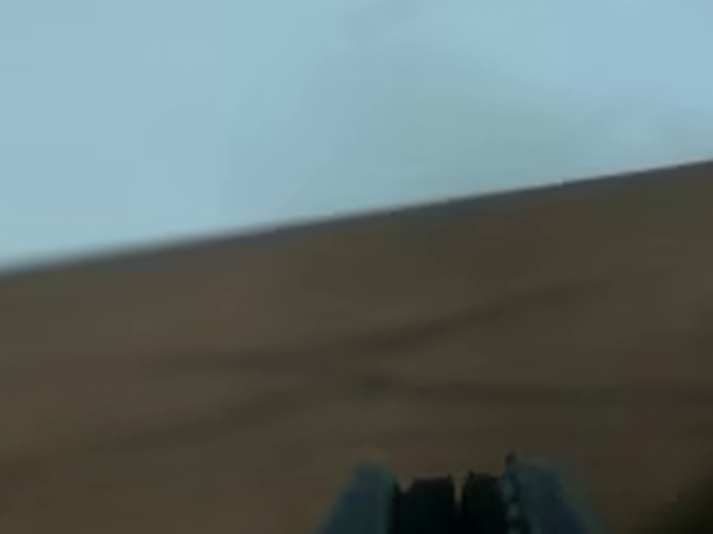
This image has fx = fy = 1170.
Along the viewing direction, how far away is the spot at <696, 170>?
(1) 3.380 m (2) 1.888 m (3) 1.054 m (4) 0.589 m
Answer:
4
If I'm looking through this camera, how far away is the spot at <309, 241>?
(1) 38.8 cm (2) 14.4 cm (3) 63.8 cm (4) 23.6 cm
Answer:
3
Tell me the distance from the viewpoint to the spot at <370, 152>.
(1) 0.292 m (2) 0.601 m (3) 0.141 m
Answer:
2
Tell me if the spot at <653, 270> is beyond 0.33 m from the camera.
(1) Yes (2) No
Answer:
1
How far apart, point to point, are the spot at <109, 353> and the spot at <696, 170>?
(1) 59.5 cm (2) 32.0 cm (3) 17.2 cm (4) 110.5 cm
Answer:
2
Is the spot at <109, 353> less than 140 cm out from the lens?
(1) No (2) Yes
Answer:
2
